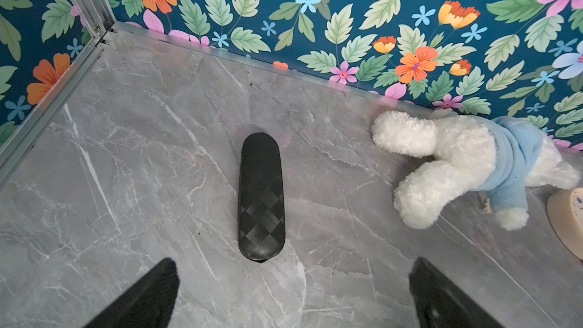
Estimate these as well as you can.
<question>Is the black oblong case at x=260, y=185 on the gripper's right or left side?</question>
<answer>left</answer>
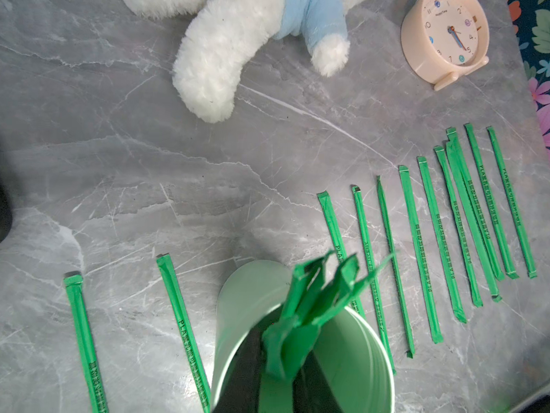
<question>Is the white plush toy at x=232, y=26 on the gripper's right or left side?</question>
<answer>left</answer>
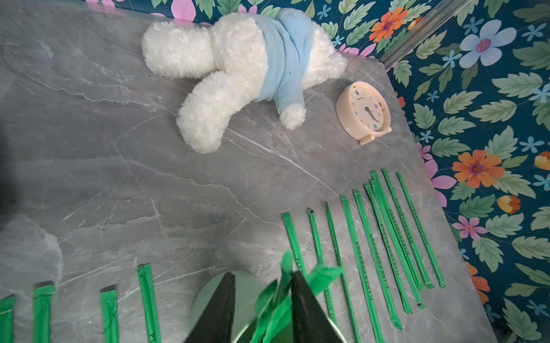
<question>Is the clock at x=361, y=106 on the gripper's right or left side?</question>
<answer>right</answer>
